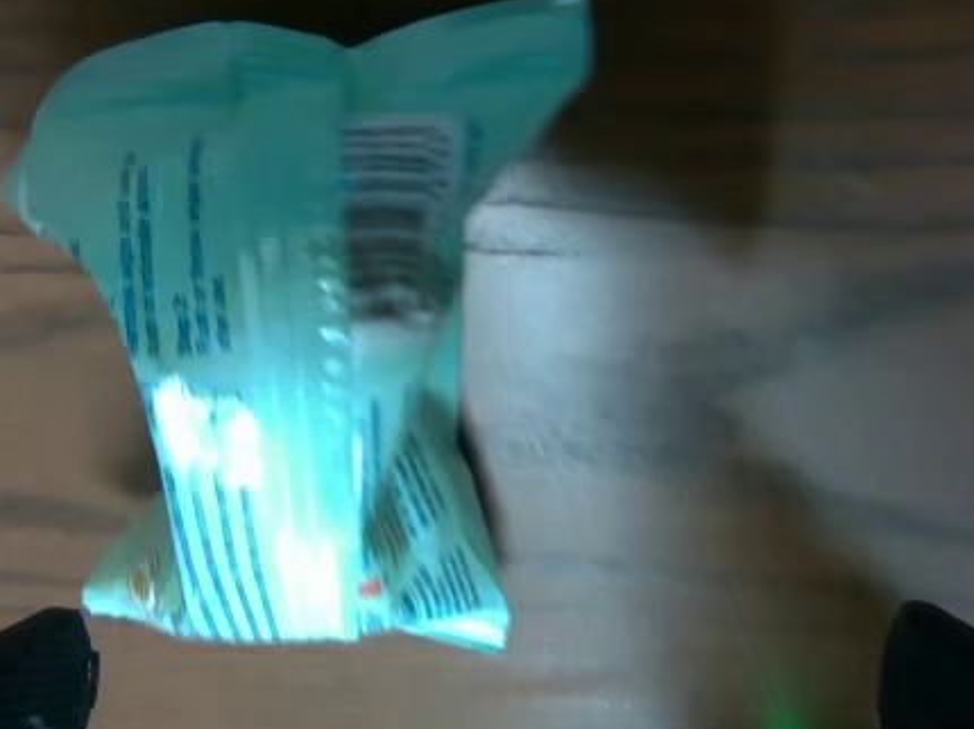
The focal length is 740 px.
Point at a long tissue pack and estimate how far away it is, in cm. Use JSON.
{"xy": [257, 166], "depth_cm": 8.1}
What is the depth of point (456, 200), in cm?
8.9
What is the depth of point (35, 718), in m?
0.08
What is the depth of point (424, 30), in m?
0.09
